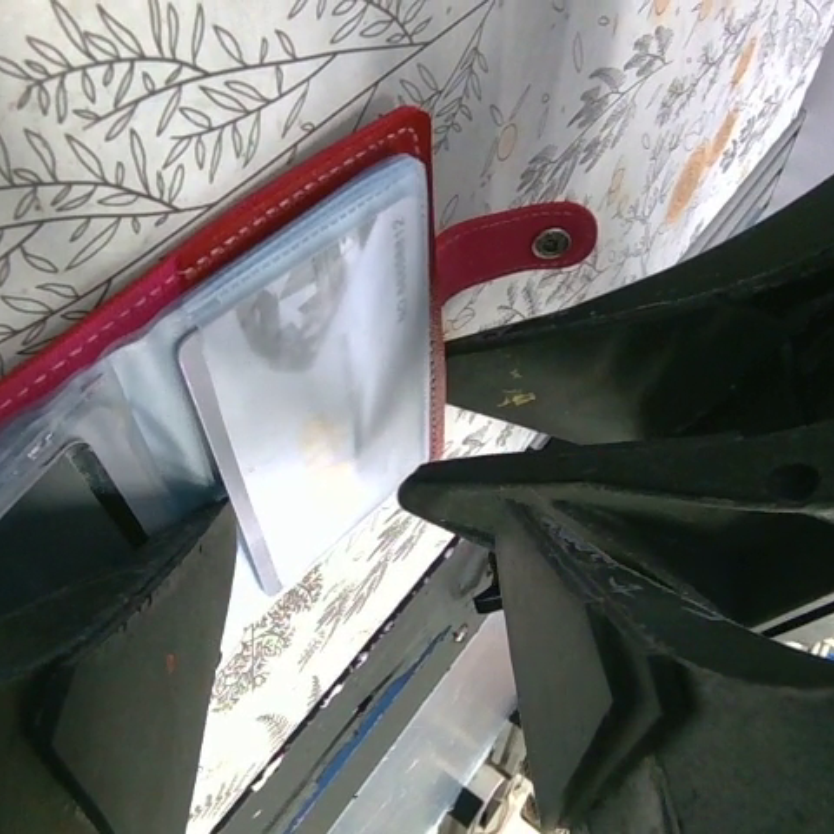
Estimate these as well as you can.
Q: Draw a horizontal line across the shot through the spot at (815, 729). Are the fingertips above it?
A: Yes.
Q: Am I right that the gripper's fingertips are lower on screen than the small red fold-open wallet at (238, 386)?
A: Yes.
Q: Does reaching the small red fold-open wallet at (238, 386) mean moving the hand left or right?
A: Left.
